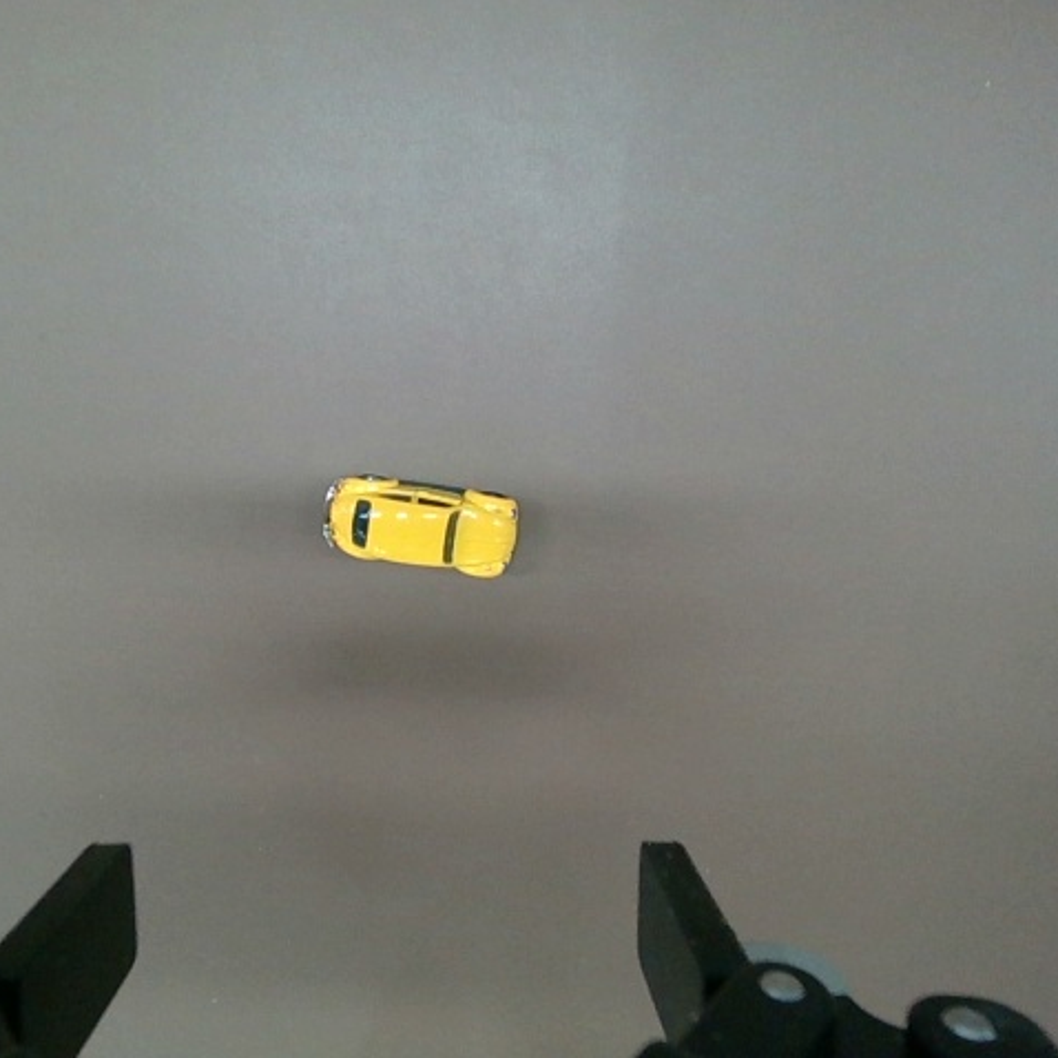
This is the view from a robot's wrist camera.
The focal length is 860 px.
the yellow beetle car located at x=379, y=516 width across - 0.04 m
the yellow beetle car located at x=379, y=516 range from camera - 0.46 m
the yellow beetle car located at x=379, y=516 span - 0.11 m
